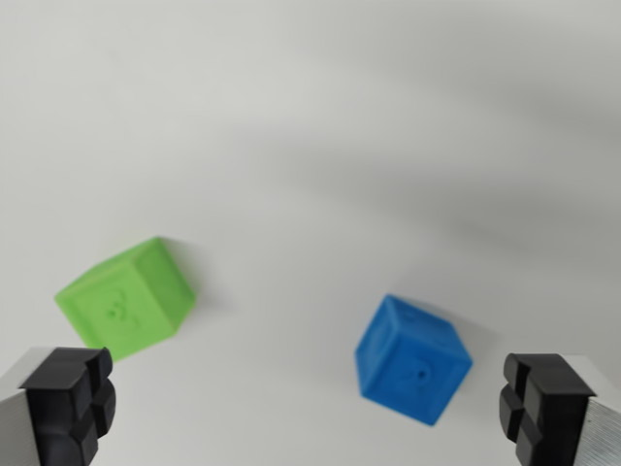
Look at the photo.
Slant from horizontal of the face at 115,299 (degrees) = 3°
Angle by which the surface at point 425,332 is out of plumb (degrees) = 1°
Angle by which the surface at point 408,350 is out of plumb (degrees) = 88°
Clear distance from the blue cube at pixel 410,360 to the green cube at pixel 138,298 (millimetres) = 120 mm
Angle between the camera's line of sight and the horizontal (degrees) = 74°
